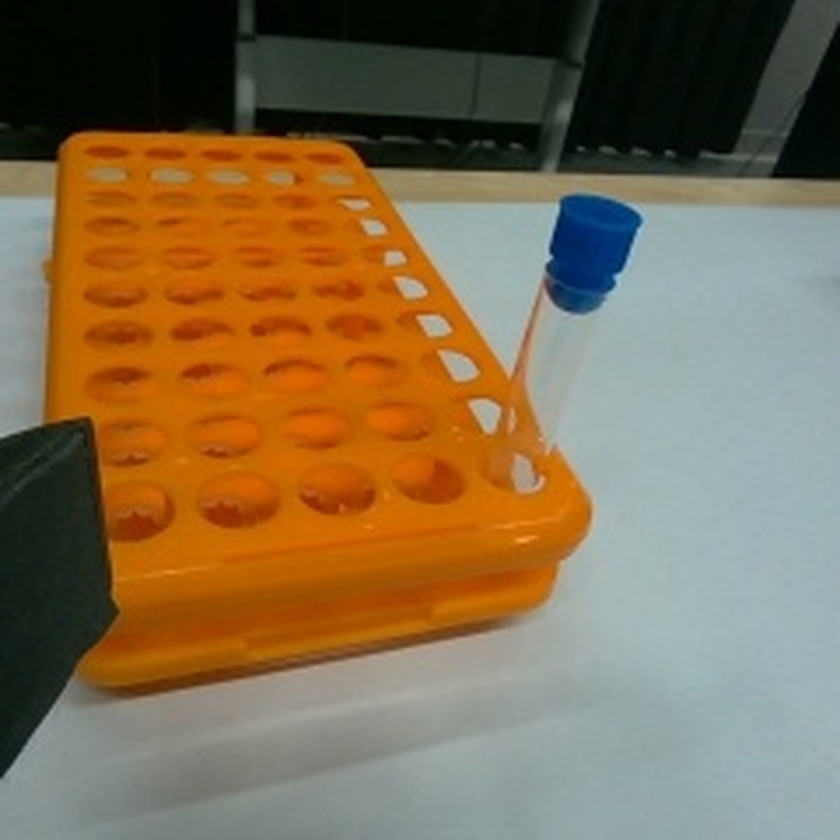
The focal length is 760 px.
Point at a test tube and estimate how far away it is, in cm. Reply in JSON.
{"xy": [600, 222], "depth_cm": 14.4}
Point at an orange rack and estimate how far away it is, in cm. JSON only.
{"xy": [274, 362], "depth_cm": 21.1}
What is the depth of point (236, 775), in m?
0.168
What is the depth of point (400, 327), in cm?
23.4
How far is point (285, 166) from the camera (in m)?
0.322
